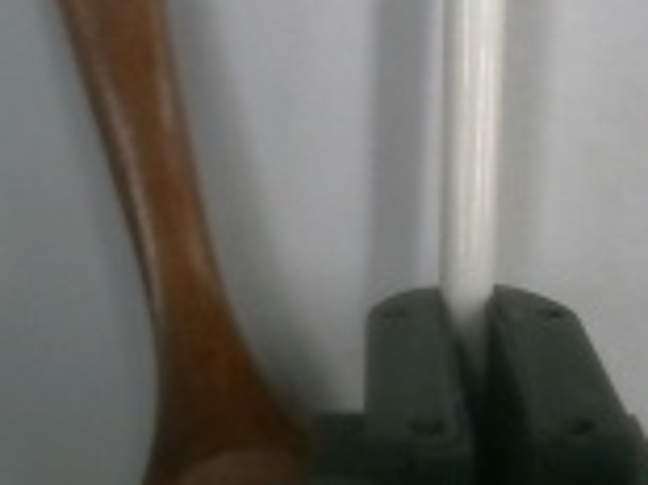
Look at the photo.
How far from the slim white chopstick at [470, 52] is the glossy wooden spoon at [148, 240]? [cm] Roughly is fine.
4
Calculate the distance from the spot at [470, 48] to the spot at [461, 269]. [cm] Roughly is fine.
3
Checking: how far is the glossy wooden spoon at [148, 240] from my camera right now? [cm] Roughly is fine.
11
